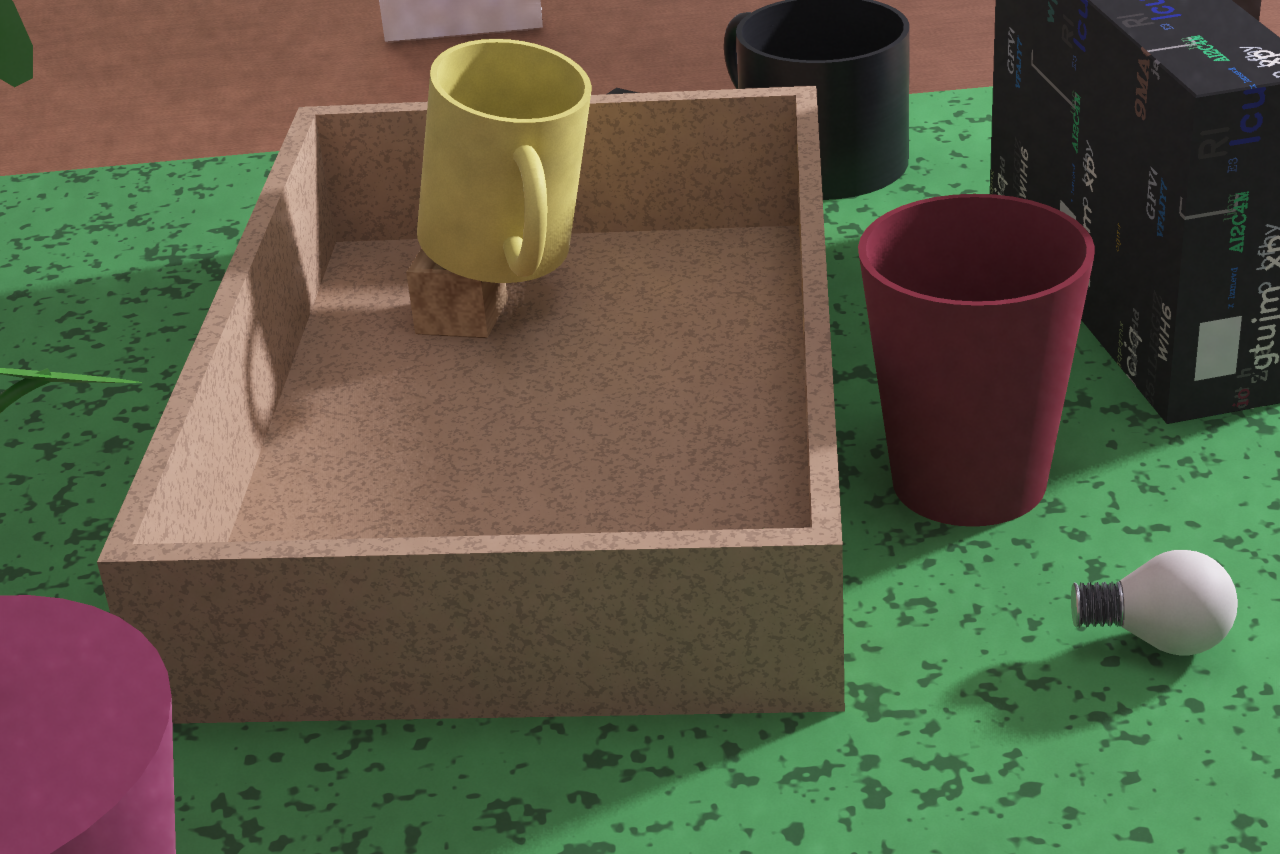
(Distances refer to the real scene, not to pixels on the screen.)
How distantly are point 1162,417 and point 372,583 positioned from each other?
36.3 cm

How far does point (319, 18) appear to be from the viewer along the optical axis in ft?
10.491

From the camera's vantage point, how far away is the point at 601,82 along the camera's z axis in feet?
9.585

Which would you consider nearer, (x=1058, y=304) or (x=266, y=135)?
(x=1058, y=304)

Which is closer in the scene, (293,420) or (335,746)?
(335,746)

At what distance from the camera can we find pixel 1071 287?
2.520ft

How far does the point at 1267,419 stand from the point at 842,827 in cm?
30.7

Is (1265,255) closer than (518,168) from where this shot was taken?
Yes

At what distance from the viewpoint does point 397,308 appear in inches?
39.52

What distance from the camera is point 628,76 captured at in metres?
2.933

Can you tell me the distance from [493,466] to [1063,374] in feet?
0.805

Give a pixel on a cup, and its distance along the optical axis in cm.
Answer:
[973,357], 77.3 cm

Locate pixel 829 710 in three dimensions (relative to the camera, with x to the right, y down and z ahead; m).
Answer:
(0.068, 0.102, 0.741)

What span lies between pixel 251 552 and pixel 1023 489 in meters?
0.308

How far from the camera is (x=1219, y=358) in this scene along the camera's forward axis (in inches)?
34.16

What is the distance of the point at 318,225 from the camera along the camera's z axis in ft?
3.373

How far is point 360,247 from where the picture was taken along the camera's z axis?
3.478ft

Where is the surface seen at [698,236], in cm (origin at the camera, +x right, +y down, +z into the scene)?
(3.0, -9.7, 104.6)
